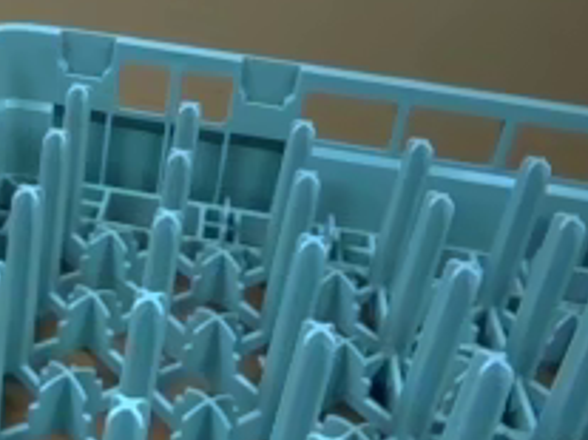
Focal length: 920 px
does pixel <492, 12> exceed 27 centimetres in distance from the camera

Yes

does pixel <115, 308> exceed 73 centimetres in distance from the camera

No

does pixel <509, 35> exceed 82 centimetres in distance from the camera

No

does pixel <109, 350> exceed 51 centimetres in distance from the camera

No

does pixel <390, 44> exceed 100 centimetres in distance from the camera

No

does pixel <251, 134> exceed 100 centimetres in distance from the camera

No

